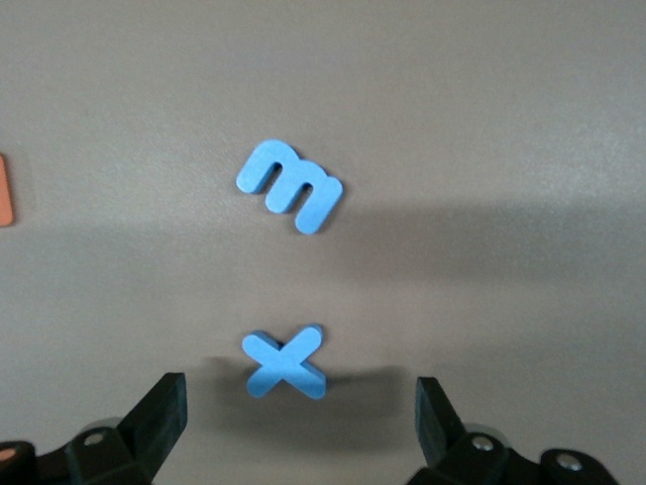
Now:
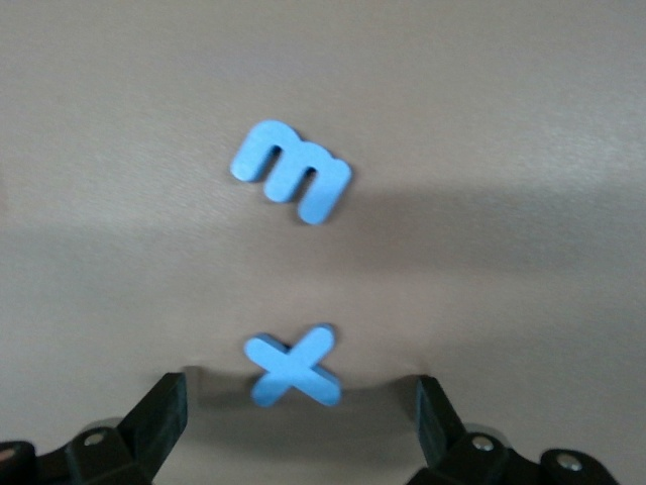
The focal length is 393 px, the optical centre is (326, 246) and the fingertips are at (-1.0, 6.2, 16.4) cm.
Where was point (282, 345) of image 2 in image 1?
[276, 342]
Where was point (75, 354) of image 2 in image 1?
[88, 342]
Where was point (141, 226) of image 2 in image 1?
[153, 229]
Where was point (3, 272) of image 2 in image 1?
[28, 265]
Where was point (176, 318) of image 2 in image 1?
[180, 314]
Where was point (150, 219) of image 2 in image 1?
[162, 223]
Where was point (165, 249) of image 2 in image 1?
[173, 250]
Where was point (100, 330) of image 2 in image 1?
[112, 322]
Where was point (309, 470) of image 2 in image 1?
[296, 456]
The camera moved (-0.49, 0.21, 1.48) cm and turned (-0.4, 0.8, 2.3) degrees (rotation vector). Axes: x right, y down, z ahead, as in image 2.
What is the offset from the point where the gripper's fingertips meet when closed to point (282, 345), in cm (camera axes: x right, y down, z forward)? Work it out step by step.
Same point in image 1: (276, 342)
Lens distortion: small
Corrected for the turn = (276, 342) rotated by (0.4, -0.8, -2.3) degrees = (274, 341)
Disparity in x = 274 - 282 = -8 px, too small to triangulate
Estimated depth: about 14.7 cm
Right of the camera = (x - centre x) * depth / focal length = (282 - 326) * 14.7 / 393 = -1.6 cm
Down from the camera = (y - centre y) * depth / focal length = (345 - 246) * 14.7 / 393 = 3.7 cm
From the fingertips = (right, down, depth) - fingertips = (-1.6, 3.7, 14.7) - (-1.0, 6.2, 16.4) = (-0.6, -2.5, -1.7) cm
Is that point where the fingertips would close? no
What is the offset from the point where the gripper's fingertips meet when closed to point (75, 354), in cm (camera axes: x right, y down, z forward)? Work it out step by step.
Same point in image 1: (88, 342)
Lens distortion: small, but the parallax is too slight for a reliable depth
Estimated depth: about 15.2 cm
Right of the camera = (x - centre x) * depth / focal length = (75 - 326) * 15.2 / 393 = -9.7 cm
Down from the camera = (y - centre y) * depth / focal length = (354 - 246) * 15.2 / 393 = 4.2 cm
From the fingertips = (right, down, depth) - fingertips = (-9.7, 4.2, 15.2) - (-1.0, 6.2, 16.4) = (-8.7, -2.0, -1.2) cm
Is that point where the fingertips would close? no
